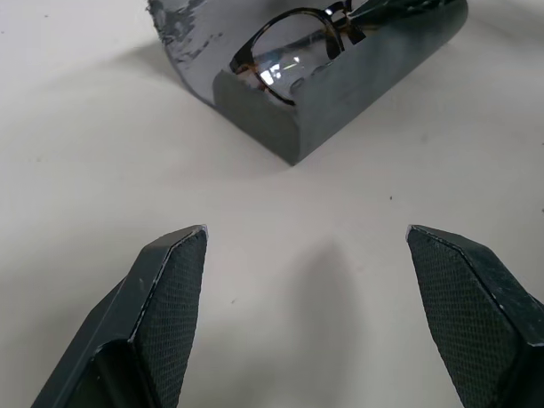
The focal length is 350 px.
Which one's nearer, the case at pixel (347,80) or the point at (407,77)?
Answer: That's the case at pixel (347,80).
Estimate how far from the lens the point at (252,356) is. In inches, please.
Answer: Looks like 4.2 in.
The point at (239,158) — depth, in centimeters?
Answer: It's 15.4 cm away.
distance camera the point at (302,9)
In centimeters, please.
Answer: Around 16.2 cm.
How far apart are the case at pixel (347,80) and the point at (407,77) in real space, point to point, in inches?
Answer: Roughly 2.3 in in a straight line.
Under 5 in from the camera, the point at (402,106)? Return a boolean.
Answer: False
